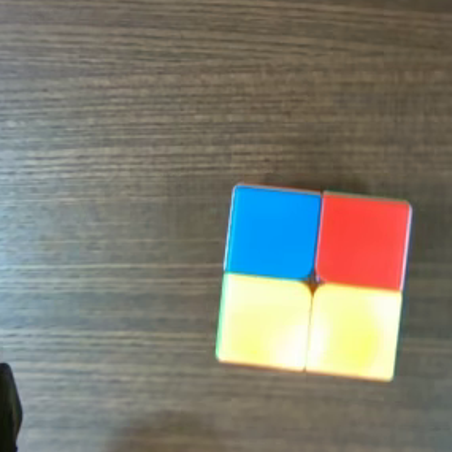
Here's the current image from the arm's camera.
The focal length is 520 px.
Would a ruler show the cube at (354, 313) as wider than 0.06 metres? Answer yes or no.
no
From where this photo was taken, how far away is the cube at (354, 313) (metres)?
~0.145 metres
